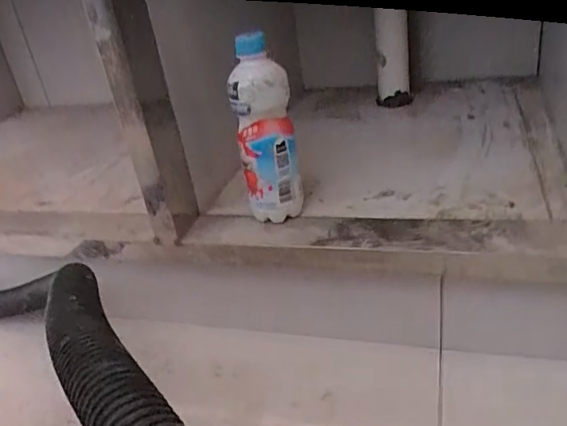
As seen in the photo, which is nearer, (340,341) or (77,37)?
(340,341)

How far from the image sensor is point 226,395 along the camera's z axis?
577 mm

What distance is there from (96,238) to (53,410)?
19.3cm

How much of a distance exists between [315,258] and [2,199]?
1.663 feet

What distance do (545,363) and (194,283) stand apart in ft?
1.238

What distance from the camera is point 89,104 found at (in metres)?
1.106

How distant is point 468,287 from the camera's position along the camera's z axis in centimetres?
49.6

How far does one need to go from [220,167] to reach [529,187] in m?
0.347

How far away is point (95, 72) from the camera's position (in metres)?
1.049

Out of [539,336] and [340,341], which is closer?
[539,336]

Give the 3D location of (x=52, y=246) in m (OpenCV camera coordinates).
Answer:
(-0.281, 0.040, 0.625)

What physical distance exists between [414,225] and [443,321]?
0.350 feet

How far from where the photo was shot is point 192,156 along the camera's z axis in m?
0.680

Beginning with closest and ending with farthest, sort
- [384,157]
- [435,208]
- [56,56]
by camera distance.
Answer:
[435,208] < [384,157] < [56,56]

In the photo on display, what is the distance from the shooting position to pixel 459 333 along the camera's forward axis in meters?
0.552

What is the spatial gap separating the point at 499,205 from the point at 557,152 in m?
0.146

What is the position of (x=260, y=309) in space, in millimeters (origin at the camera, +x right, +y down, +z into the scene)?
(-27, 112, 611)

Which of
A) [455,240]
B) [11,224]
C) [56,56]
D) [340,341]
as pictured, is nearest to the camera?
[455,240]

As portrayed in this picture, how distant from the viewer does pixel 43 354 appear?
0.648m

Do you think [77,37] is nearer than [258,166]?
No

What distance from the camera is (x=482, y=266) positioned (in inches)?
18.63

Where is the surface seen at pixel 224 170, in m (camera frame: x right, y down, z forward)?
(-0.074, -0.053, 0.650)

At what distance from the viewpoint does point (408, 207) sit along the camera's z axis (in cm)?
56.9
